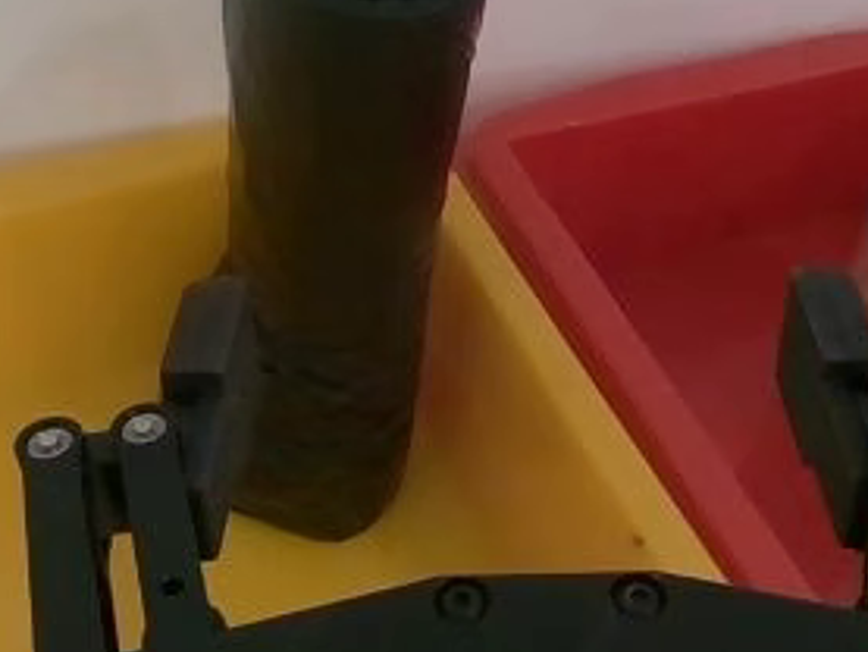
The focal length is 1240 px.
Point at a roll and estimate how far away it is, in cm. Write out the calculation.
Position in the image: (343, 199)
Edges: (231, 179), (441, 214)
Size in the image = √((441 - 231)² + (214 - 179)²) = 213 px
Actual size ≈ 4.0 cm
Depth = focal length · actual size / size in the image = 1240 · 4.0 / 213 = 23.3 cm
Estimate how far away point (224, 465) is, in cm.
15.3
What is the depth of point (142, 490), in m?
0.142
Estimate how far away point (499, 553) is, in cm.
31.1
